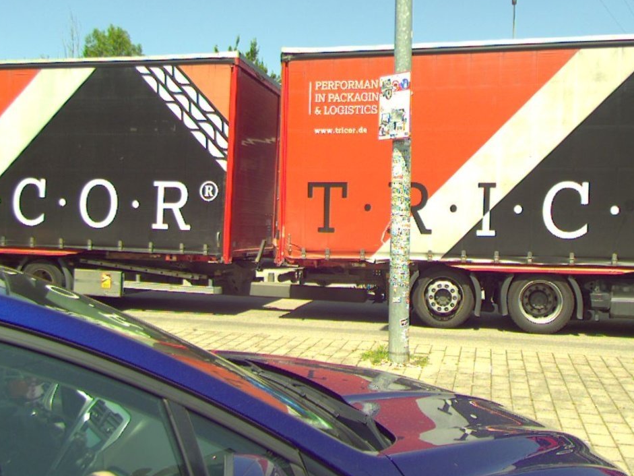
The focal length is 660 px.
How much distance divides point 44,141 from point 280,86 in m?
4.16

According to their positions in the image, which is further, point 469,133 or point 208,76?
point 208,76

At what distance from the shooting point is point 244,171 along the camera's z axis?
1013 cm

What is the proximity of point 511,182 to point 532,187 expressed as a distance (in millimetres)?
294

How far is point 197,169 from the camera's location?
10390 millimetres

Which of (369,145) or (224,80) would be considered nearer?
(369,145)

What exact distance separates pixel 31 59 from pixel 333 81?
512 cm

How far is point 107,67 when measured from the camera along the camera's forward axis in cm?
1073

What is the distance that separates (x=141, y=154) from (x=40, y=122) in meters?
1.94

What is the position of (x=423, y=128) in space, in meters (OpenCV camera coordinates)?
(1.53, -1.52, 9.58)

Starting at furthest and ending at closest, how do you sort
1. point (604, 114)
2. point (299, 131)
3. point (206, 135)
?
point (206, 135)
point (299, 131)
point (604, 114)

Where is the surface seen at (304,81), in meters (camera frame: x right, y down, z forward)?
(-0.19, -2.27, 9.97)

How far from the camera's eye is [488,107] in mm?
9405

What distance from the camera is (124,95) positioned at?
34.9ft

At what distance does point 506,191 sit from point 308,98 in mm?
3172

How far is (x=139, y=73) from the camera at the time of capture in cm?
1068

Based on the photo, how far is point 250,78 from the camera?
33.3 feet

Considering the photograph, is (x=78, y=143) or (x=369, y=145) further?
(x=78, y=143)

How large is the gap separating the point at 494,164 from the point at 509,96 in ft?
3.11

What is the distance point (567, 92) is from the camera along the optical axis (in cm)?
917

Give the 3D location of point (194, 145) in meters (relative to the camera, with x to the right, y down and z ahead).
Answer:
(-1.93, -1.39, 10.39)

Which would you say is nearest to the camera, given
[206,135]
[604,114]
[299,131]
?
[604,114]

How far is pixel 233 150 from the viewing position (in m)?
12.0
